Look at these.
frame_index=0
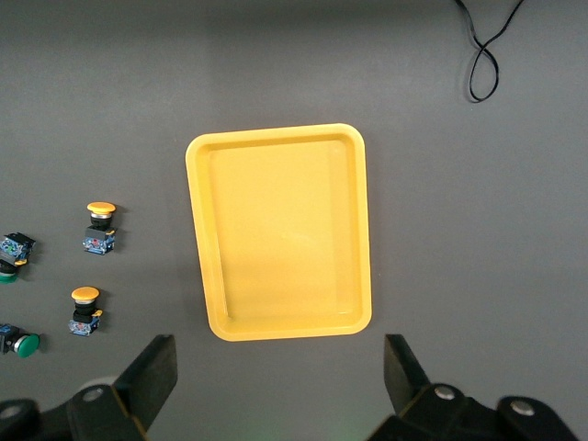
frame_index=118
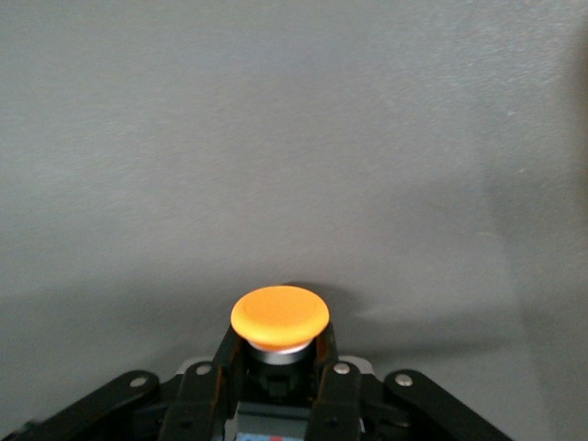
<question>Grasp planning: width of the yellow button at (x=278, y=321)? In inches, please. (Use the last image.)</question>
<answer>1.5in, roughly.</answer>
